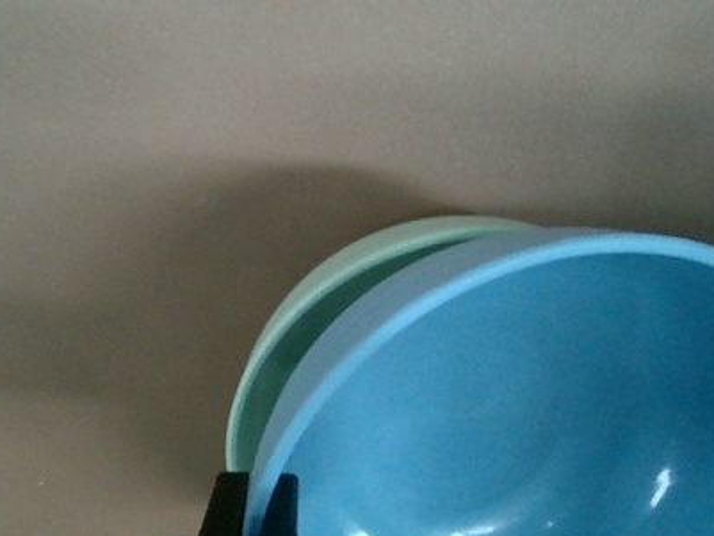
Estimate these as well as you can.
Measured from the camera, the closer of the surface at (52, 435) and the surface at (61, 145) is the surface at (61, 145).
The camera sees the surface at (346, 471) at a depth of 7.6 inches.
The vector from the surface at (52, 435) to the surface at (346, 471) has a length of 4.5 inches.
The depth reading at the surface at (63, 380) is 9.0 inches.
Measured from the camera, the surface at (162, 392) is 9.4 inches away.
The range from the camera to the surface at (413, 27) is 8.0 inches.
